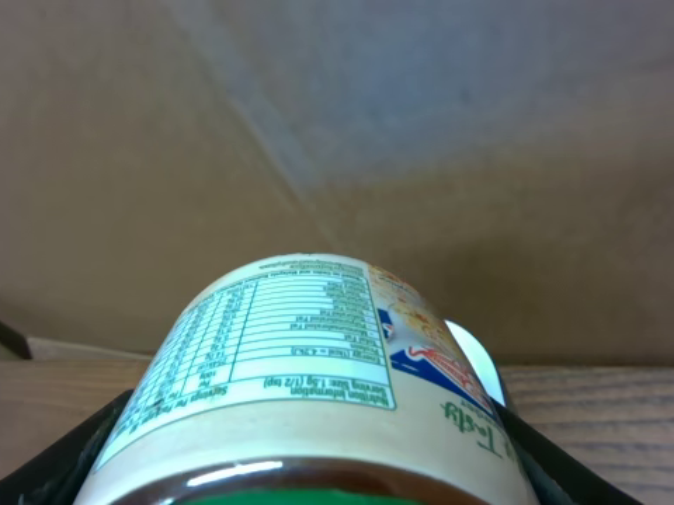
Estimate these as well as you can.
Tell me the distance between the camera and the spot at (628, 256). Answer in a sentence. It's roughly 15.3 cm from the lens.
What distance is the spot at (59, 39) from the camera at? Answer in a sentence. The camera is 15.6 cm from the spot at (59, 39).
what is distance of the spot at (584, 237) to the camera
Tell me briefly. Approximately 15.3 cm.
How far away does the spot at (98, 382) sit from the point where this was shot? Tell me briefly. Close to 37.9 cm.
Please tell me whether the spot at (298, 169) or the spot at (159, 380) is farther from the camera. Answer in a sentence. The spot at (298, 169) lies farther out.
